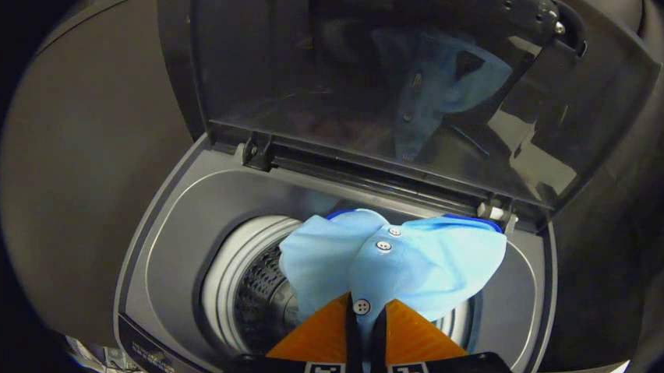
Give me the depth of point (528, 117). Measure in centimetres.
13.1 cm

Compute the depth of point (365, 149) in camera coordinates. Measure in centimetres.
20.0 cm

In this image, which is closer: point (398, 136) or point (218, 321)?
point (398, 136)

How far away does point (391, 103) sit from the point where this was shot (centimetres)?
16.6 cm

